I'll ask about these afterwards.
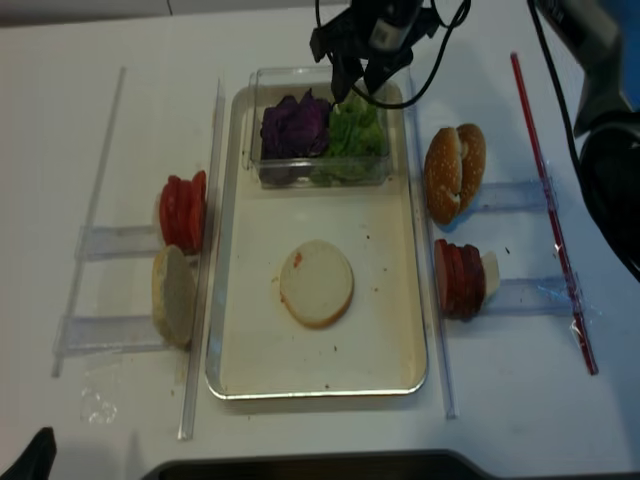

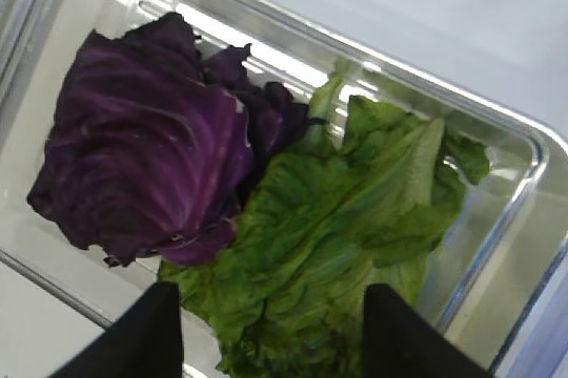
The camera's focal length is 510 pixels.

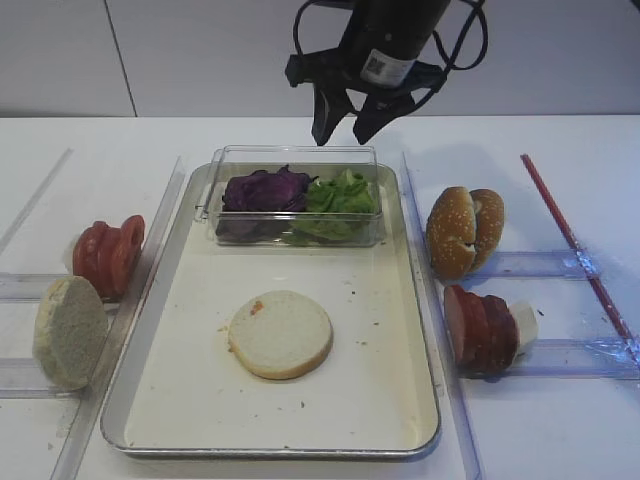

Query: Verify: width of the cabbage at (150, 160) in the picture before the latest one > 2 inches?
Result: yes
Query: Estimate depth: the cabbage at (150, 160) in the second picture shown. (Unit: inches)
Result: ~7.9 inches
